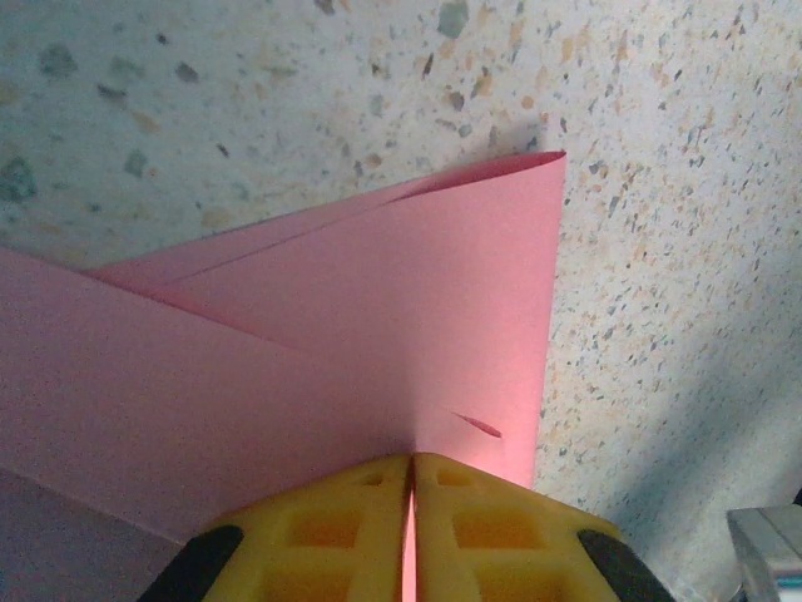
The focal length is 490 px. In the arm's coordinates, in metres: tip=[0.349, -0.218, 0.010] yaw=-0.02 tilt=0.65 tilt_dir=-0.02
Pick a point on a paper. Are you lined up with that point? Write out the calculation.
Paper: at (377, 325)
Spot straight below the gripper: (405, 477)
Gap right in the image ≈ -0.007 m
Gap up in the image ≈ 0.037 m
Image right, in the arm's axes = (cos(yaw), sin(yaw)) = (cos(-0.02), sin(-0.02)) = (1.000, -0.020)
Image up, in the arm's axes = (-sin(yaw), cos(yaw)) = (0.020, 1.000)
Move = gap right * image right + gap up * image up = -0.007 * (1.000, -0.020) + 0.037 * (0.020, 1.000) = (-0.006, 0.037) m
Goal = tip + move = (0.349, -0.218) + (-0.006, 0.037) = (0.343, -0.181) m
Distance to move = sqrt((-0.006)^2 + 0.037^2) = 0.037 m
Lined up (within 0.02 m)? 0.037 >= 0.02, so no
